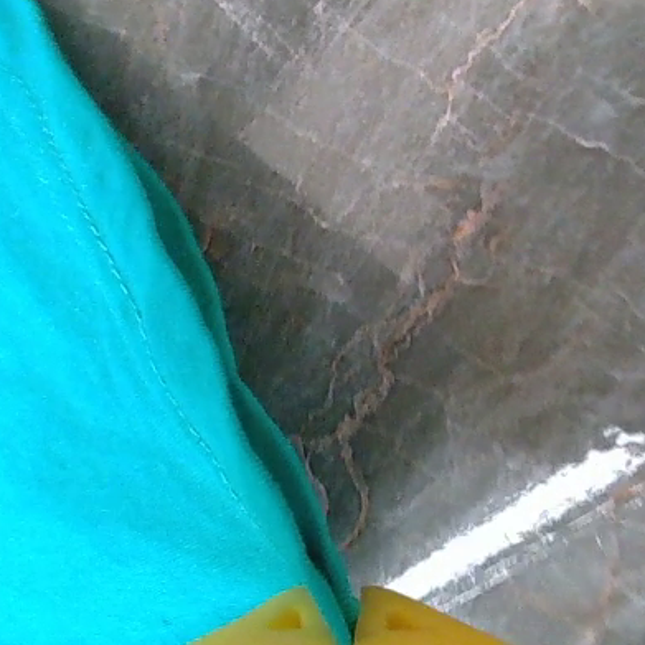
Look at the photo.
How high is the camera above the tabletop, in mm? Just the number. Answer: 102
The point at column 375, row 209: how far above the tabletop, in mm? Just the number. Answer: 0
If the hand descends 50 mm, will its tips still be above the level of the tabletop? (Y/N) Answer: N
